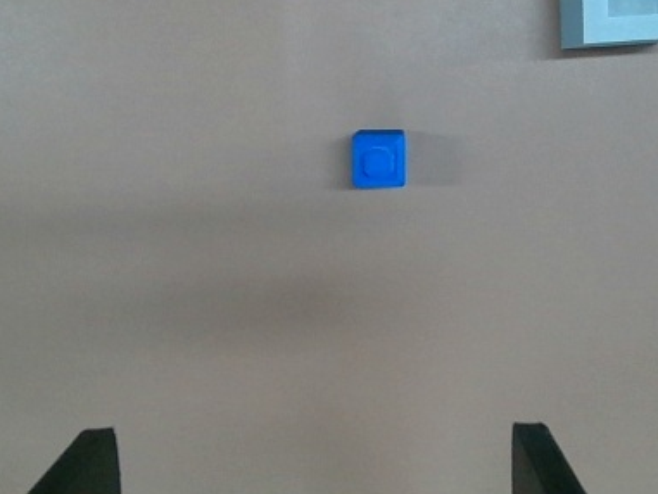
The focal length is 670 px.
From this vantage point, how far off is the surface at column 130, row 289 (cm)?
About 69.5 cm.

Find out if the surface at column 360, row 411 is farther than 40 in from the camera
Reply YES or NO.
NO.

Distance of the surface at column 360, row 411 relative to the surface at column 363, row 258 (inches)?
That's roughly 6.4 in.

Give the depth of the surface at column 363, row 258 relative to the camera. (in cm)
Approximately 66.0 cm.

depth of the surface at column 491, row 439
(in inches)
Roughly 27.1 in.

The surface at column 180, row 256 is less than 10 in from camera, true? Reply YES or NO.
NO.

